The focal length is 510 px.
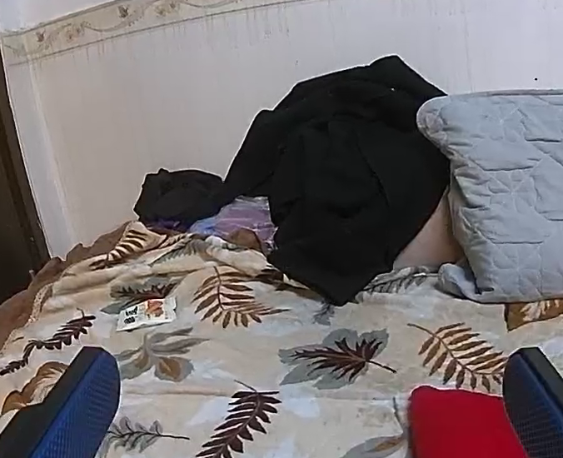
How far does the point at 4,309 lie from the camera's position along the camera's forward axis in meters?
0.84

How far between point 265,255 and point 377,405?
1.313ft

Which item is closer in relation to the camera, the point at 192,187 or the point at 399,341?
the point at 399,341

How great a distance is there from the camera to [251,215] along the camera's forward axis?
3.375 ft

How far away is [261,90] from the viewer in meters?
1.17

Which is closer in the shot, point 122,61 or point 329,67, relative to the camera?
point 329,67

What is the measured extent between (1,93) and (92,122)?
0.938 feet

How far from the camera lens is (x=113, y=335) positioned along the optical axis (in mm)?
778

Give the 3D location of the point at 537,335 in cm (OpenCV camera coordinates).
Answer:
(35.4, 15.1, 64.0)

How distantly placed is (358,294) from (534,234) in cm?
29.1

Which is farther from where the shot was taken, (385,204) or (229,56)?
(229,56)

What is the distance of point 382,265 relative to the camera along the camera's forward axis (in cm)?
85.6

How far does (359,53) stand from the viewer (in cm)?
108.0

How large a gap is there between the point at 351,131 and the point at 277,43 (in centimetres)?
31.7

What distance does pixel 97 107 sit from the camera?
4.258 feet

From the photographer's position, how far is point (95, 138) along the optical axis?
1338mm

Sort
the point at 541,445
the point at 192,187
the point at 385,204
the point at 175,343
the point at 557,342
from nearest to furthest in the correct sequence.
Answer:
1. the point at 541,445
2. the point at 557,342
3. the point at 175,343
4. the point at 385,204
5. the point at 192,187

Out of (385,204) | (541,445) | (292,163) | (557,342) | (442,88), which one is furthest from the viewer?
(442,88)

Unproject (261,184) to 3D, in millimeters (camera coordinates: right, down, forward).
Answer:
(-44, -94, 1088)

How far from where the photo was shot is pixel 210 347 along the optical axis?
2.370ft

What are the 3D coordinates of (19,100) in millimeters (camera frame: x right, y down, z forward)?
(-747, -356, 1286)

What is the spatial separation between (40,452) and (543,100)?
2.823ft
